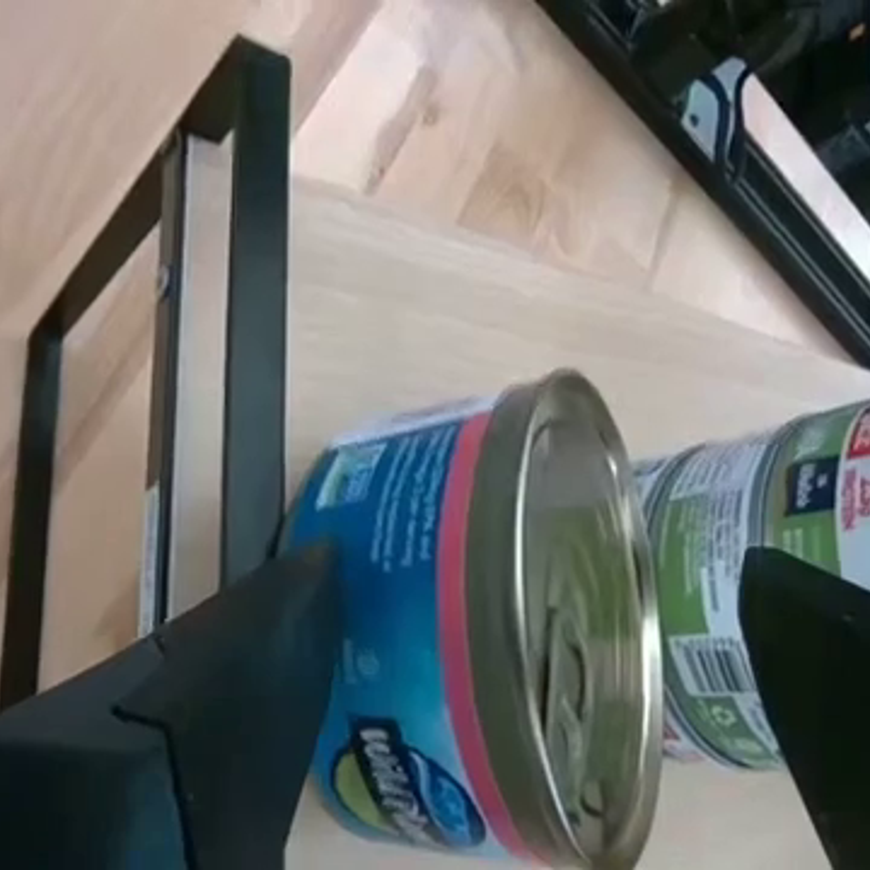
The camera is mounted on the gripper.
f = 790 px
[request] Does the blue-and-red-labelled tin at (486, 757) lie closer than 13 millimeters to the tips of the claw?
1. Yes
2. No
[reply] 2.
